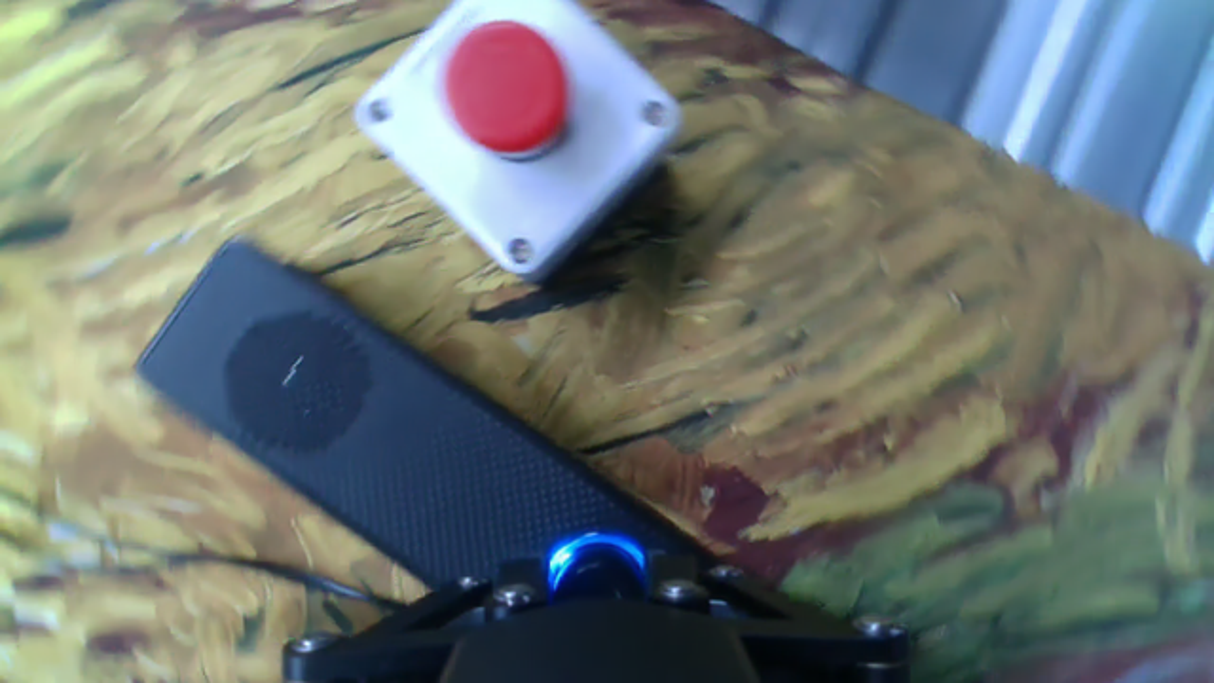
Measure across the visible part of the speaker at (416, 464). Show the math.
Physical span ≈ 5.6 cm
Opposite edges: (366, 538), (470, 387)
Apparent span = √((470 − 366)² + (538 − 387)²) = 183 px
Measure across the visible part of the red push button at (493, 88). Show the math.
Physical span ≈ 3.1 cm
Opposite edges: (446, 88), (568, 88)
Apparent span = 568 − 446 = 122 px
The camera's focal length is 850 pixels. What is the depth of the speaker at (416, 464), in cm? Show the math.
Depth = focal length × physical span ÷ apparent span = 850 × 5.6 ÷ 183 = 26.0 cm
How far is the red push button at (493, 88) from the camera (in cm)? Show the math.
Depth = focal length × physical span ÷ apparent span = 850 × 3.1 ÷ 122 = 21.6 cm
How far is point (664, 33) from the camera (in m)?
0.317
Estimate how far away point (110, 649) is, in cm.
31.3
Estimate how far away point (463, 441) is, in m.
0.264
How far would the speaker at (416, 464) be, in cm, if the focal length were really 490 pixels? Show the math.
Depth = focal length × physical span ÷ apparent span = 490 × 5.6 ÷ 183 = 15.0 cm
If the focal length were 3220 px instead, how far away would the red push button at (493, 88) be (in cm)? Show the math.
Depth = focal length × physical span ÷ apparent span = 3220 × 3.1 ÷ 122 = 81.8 cm
